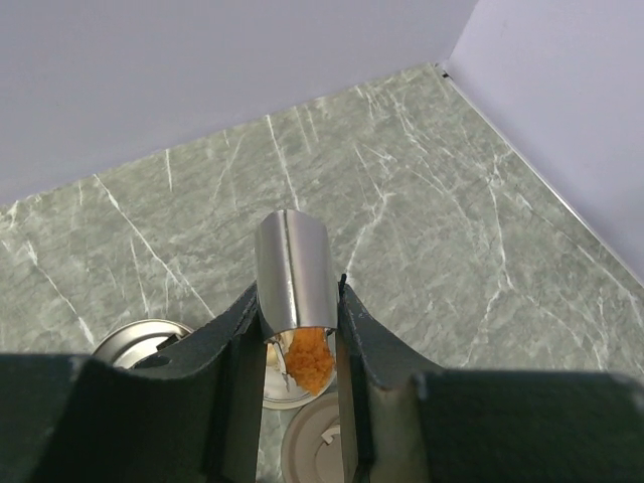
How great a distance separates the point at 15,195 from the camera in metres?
0.440

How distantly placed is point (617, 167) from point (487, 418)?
26.64 inches

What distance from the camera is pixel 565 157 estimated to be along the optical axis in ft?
2.014

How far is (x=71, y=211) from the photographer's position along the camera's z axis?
1.473 feet

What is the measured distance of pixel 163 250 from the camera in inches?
17.62

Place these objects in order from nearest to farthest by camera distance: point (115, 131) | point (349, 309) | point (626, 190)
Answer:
point (349, 309)
point (115, 131)
point (626, 190)

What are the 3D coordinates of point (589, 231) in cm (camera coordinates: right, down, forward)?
(39.6, -1.8, 57.5)

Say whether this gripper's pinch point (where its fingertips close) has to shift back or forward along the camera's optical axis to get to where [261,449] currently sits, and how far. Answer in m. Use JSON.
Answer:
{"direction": "forward", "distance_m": 0.224}

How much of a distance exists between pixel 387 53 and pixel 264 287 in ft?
1.940

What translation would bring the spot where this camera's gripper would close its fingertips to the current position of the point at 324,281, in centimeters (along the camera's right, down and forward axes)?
(0.7, -0.5, -1.7)

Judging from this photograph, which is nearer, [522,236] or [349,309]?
[349,309]

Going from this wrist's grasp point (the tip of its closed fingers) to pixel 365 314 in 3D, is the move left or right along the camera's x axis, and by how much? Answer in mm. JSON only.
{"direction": "right", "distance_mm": 18}

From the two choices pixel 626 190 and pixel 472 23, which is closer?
pixel 626 190

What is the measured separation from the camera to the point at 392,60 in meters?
0.638

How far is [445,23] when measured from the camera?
2.074ft

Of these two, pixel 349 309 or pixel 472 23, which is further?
pixel 472 23

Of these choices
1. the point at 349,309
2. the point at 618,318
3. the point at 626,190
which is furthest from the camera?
the point at 626,190

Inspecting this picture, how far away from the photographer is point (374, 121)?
60.0 cm

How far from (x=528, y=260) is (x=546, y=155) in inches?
8.44

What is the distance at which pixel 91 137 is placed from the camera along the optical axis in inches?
17.31

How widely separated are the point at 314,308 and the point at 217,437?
2.33 inches

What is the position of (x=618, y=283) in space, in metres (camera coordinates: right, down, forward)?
(0.413, 0.054, 0.540)

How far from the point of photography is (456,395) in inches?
1.28

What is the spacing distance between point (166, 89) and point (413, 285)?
370mm

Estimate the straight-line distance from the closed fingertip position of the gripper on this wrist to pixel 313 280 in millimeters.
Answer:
22

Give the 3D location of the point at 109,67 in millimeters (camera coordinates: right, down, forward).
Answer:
(-212, -177, 391)

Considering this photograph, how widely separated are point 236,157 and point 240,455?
0.475m
